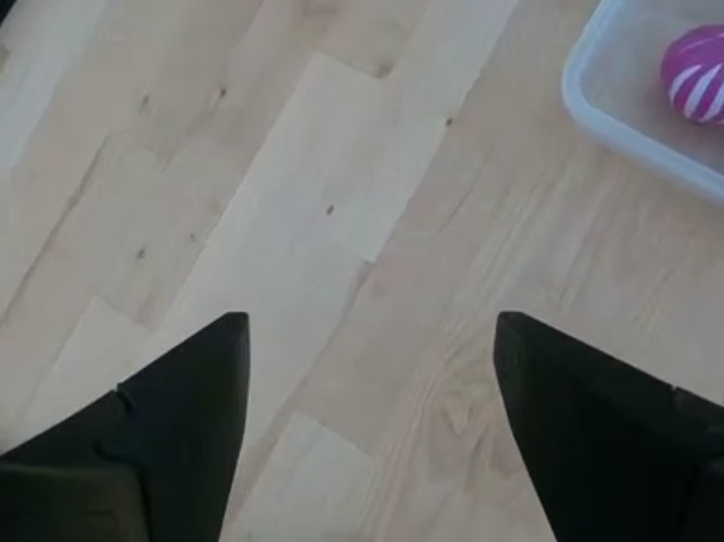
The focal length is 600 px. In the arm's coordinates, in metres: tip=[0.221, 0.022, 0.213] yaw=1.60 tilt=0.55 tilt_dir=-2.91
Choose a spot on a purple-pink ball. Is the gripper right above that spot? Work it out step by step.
Purple-pink ball: pixel (723, 69)
Where the gripper would land: (392, 350)
Gap right in the picture ≈ 0.158 m
Gap up in the picture ≈ 0.128 m
Picture right, in the arm's axes = (cos(yaw), sin(yaw)) = (cos(1.60), sin(1.60)) = (-0.029, 1.000)
Picture up, in the arm's axes = (-sin(yaw), cos(yaw)) = (-1.000, -0.029)
Move = gap right * picture right + gap up * picture up = 0.158 * (-0.029, 1.000) + 0.128 * (-1.000, -0.029) = (-0.133, 0.154) m
Target = tip + move = (0.221, 0.022) + (-0.133, 0.154) = (0.088, 0.176) m
Length of the move = sqrt((-0.133)^2 + 0.154^2) = 0.203 m
Lined up (within 0.02 m)? 0.203 >= 0.02, so no
